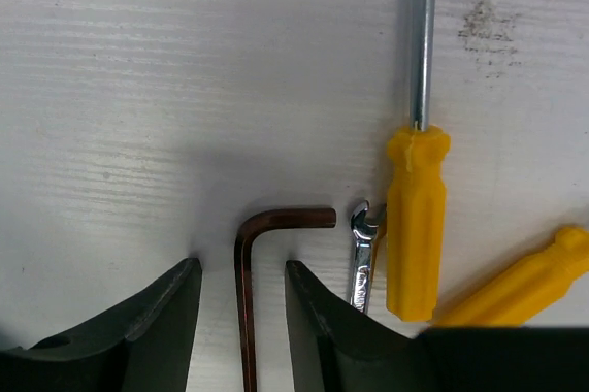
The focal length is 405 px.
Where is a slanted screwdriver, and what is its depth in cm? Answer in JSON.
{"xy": [535, 278], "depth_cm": 13.6}
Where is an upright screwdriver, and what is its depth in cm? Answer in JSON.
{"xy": [416, 225], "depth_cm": 12.2}
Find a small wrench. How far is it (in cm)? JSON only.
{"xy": [364, 257], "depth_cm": 14.4}
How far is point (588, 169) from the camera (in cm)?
12.7
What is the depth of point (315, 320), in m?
0.087
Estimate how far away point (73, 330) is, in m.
0.082
